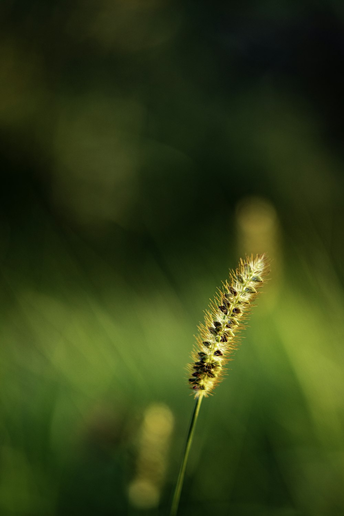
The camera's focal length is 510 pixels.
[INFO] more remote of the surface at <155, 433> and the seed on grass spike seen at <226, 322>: surface at <155, 433>
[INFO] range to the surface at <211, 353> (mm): 159
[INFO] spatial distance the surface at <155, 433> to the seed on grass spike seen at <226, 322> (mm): 69
